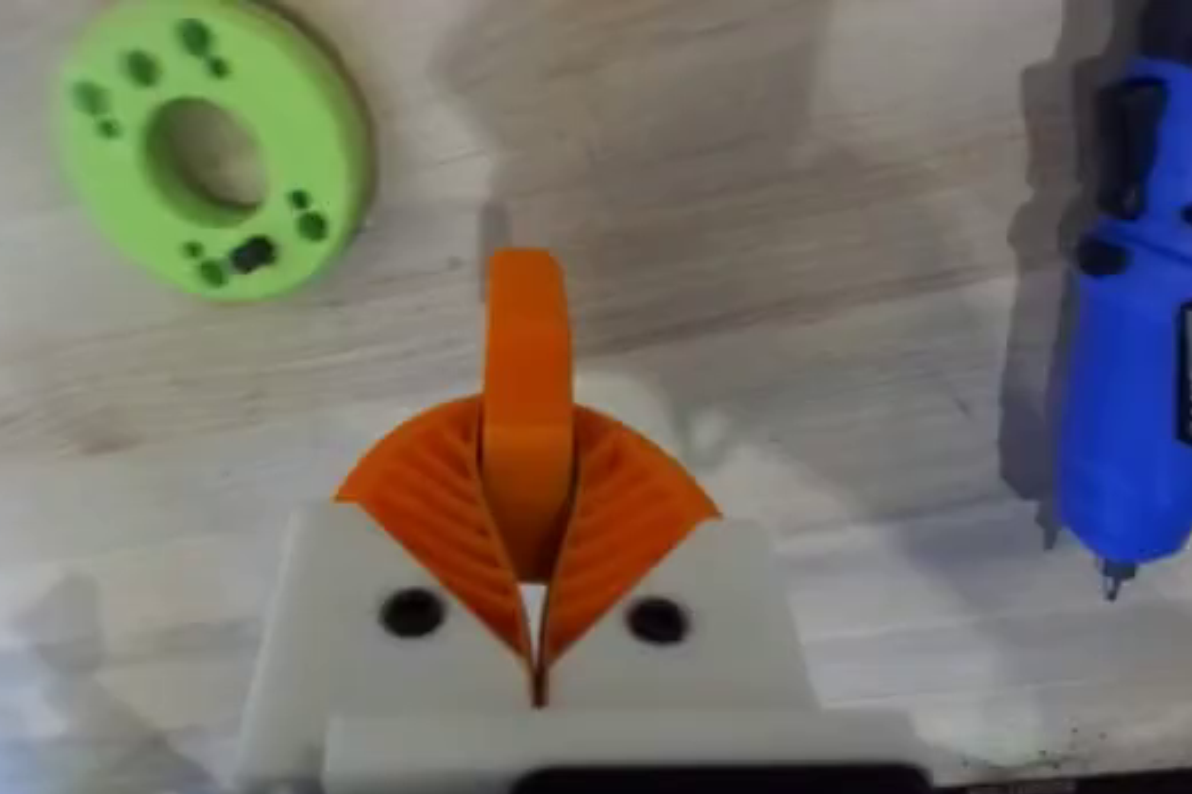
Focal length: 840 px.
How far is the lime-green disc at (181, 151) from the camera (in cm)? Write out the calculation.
True size ~ 9.0 cm
Opposite edges: (60, 151), (369, 151)
Size in pixels = 369 - 60 = 309 px
Distance = focal length * true size / size in pixels = 840 * 9.0 / 309 = 24.5 cm
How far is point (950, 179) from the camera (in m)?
0.247
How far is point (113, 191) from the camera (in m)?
0.248
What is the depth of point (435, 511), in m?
0.144
